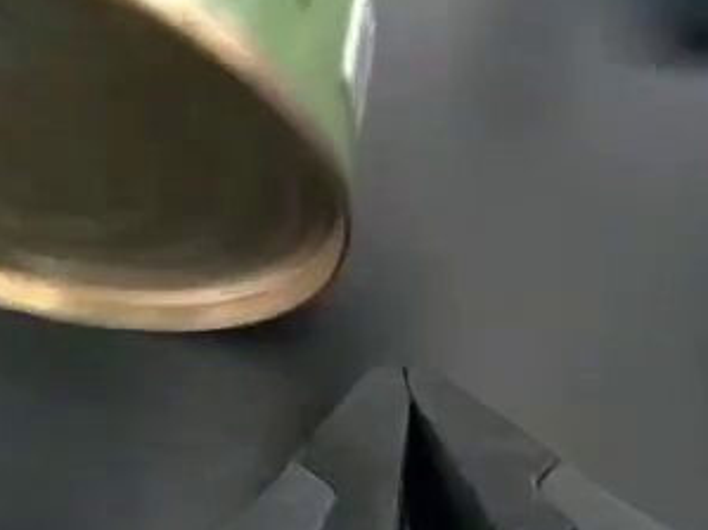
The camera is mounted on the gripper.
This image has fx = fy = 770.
Pixel x=458, y=228 appears at a camera distance of 15cm.
Looking through the camera, pixel x=100, y=469 is about 13cm away.
The image puts pixel x=529, y=91 at a depth of 16cm.
Relative to the camera, pixel x=657, y=351 sits at a depth of 14cm.
Pixel x=403, y=289 has a depth from the camera of 14cm.
The depth of pixel x=155, y=367 is 13cm.
Going straight from pixel x=657, y=351 to pixel x=155, y=367 covers 9cm.
